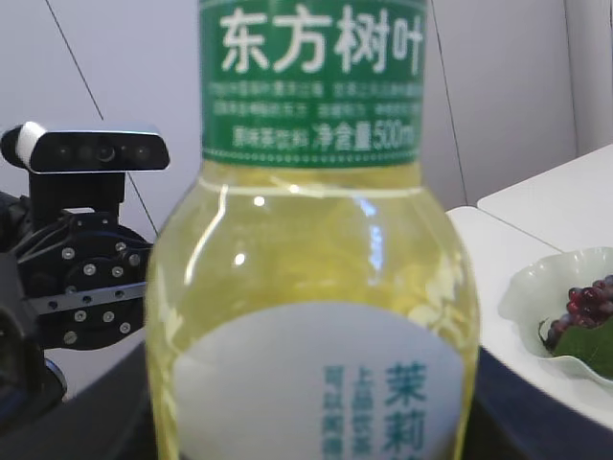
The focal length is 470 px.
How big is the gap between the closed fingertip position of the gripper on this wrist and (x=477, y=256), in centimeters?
71.7

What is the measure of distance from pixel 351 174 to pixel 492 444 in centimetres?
4.4

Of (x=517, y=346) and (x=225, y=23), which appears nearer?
(x=225, y=23)

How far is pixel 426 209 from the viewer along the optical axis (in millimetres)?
79

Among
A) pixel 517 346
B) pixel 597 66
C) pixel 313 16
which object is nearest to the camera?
pixel 313 16

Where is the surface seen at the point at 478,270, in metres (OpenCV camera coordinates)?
(0.267, 0.091, 0.743)

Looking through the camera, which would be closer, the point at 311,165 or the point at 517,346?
the point at 311,165

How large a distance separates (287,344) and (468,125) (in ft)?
4.65

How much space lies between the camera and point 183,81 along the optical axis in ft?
3.82

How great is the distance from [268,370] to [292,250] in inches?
0.68

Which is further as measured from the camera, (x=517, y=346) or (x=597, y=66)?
(x=597, y=66)

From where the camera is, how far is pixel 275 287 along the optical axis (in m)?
0.07

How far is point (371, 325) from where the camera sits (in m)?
0.07

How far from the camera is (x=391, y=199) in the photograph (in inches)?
2.95

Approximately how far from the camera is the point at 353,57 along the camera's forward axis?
0.07 m

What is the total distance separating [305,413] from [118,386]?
3.2cm

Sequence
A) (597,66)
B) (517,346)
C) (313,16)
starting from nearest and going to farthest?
(313,16)
(517,346)
(597,66)

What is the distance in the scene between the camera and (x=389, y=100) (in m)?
0.07

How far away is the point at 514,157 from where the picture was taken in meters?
1.46

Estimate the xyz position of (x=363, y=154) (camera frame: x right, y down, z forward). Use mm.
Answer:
(8, -9, 72)

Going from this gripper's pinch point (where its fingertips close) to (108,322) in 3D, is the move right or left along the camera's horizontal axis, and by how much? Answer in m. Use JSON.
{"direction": "left", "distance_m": 0.104}

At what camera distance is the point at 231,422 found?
68 millimetres

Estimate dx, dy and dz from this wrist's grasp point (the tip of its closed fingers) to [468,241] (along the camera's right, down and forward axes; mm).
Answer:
(282, 26, 706)

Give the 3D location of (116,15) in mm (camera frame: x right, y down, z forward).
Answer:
(-437, -448, 1079)

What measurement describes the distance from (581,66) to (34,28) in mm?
1443

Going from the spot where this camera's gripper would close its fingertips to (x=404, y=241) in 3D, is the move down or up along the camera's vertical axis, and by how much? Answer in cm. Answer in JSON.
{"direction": "up", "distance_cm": 2.1}

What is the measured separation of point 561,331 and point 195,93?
967 mm
